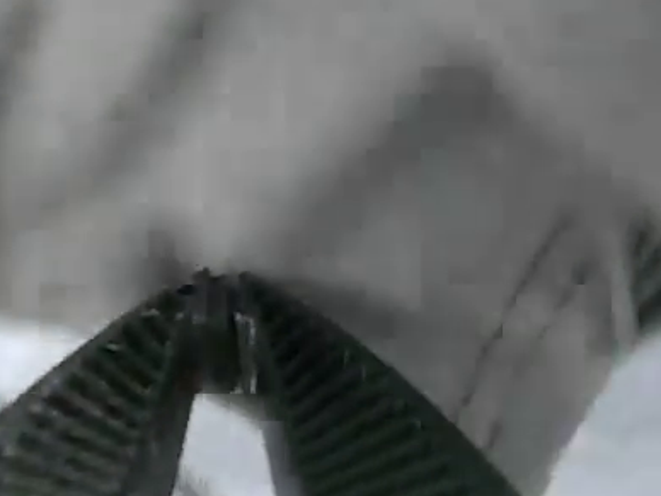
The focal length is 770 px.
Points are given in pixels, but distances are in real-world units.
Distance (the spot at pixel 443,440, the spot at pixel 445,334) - 5.5 centimeters
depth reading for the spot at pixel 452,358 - 15.1 centimeters
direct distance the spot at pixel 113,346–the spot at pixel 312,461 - 3.3 centimeters
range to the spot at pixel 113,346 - 10.7 centimeters
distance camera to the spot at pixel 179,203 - 13.7 centimeters
